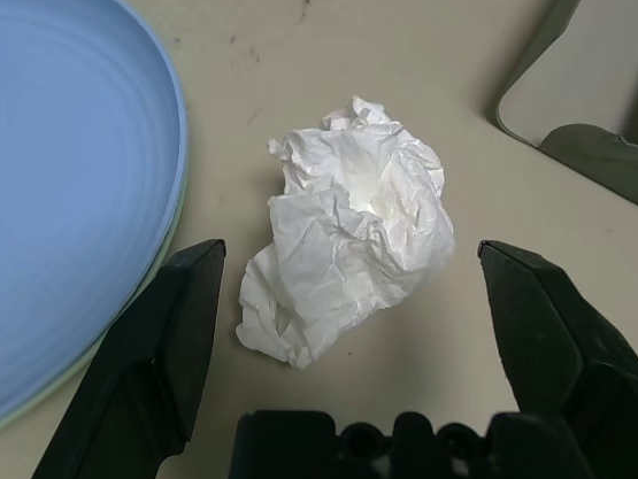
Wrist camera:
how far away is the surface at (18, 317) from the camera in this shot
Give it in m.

0.146 m

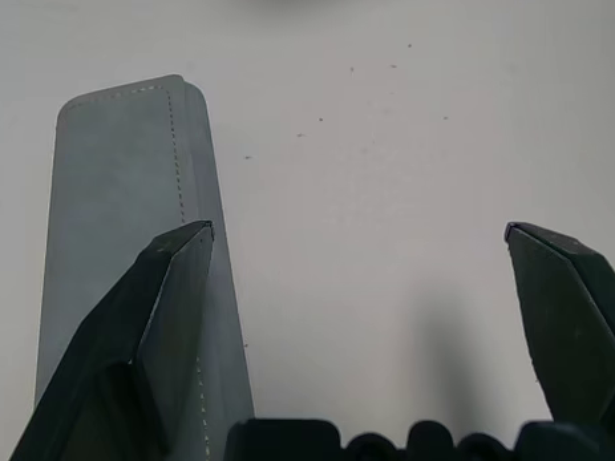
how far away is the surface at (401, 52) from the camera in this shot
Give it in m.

0.239 m

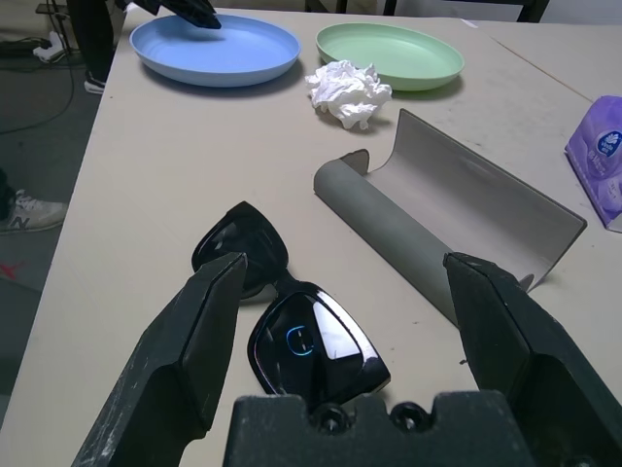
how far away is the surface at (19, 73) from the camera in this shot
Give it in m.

1.988 m

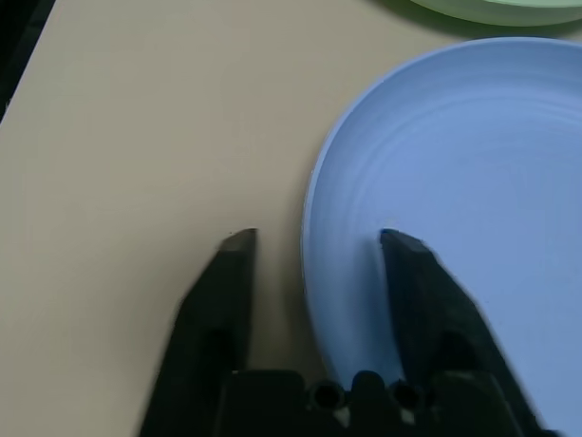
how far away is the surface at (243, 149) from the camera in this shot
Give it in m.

0.164 m

